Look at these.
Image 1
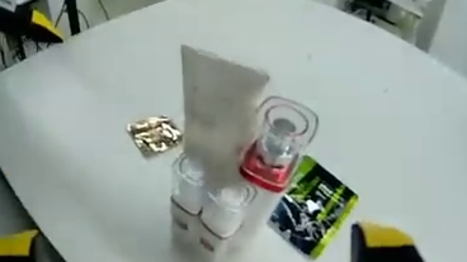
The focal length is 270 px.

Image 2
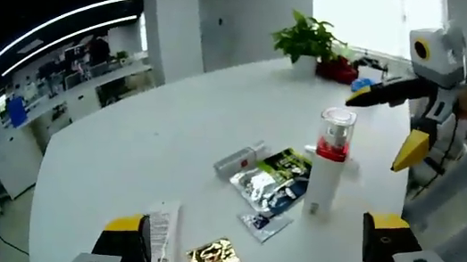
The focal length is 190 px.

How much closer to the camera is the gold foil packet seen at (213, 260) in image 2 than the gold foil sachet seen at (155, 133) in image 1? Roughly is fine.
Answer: 16 centimeters
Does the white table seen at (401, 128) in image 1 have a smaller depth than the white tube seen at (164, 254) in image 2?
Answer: no
